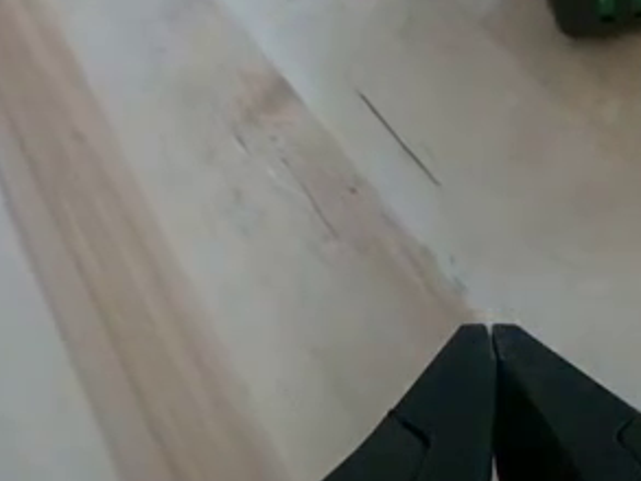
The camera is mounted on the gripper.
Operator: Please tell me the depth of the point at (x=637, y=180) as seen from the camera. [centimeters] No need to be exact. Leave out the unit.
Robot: 13
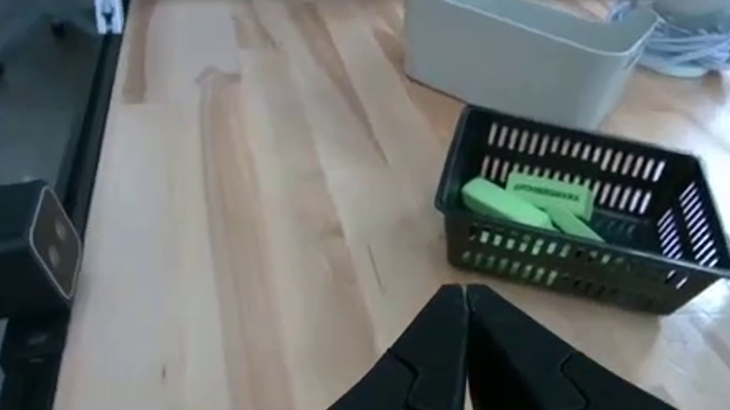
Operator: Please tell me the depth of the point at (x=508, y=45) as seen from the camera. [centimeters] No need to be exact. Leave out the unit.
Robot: 40
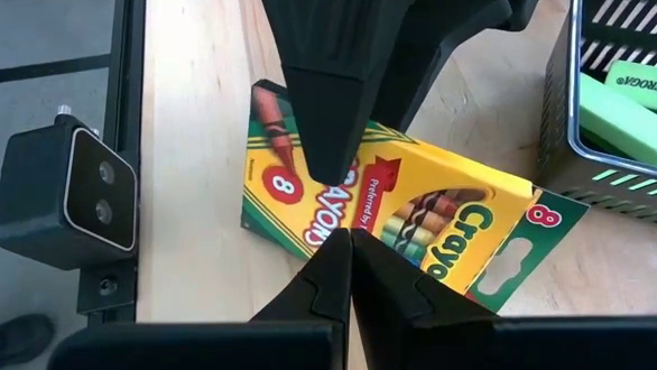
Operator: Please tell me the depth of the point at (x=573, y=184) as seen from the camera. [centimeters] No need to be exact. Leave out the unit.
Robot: 16
